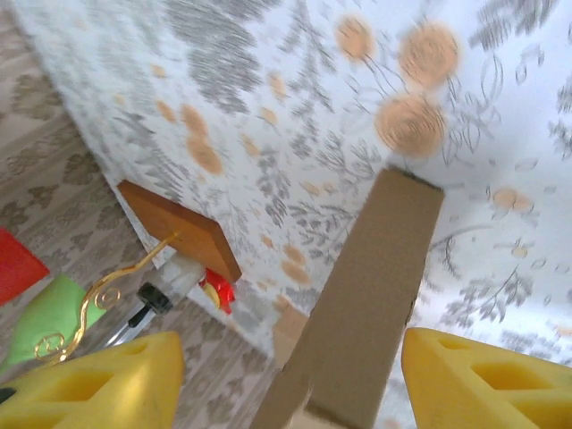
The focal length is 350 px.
What direction, left or right, puts the gripper in line with the wooden board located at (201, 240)?
A: left
B: right
A: left

Operator question: how far should I jog the arm left/right and up/down to center on the cardboard located at (332, 380)?
A: right 18 mm, up 52 mm
B: right 18 mm, down 52 mm
B: right 18 mm, down 52 mm

Would the gripper still be short of the box located at (289, 328) after advancing 180 mm in the direction it points?
A: No
B: Yes
B: Yes

